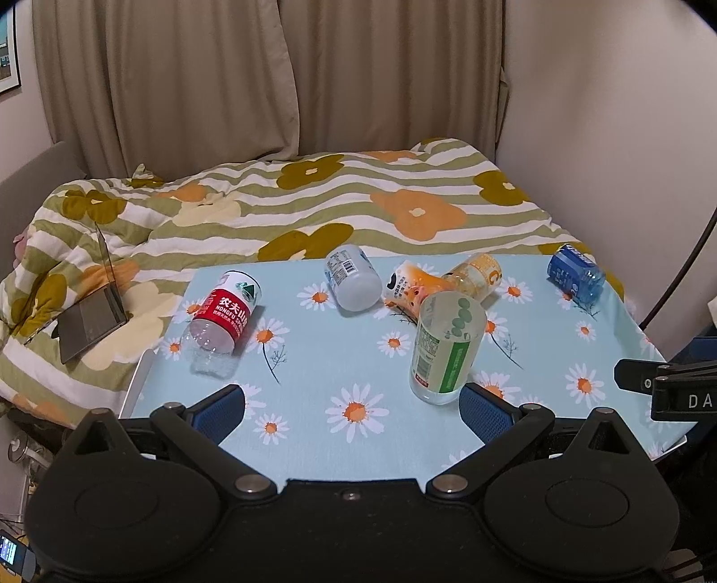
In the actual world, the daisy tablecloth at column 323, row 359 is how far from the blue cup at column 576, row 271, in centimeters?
I'd say 39.7 cm.
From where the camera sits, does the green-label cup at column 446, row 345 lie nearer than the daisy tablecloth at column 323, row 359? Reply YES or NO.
YES
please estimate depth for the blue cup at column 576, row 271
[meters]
I'd estimate 0.425 m.
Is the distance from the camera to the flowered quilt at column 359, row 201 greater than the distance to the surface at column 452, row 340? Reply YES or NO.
YES
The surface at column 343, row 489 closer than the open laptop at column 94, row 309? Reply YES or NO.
YES
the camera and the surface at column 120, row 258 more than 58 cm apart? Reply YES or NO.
YES
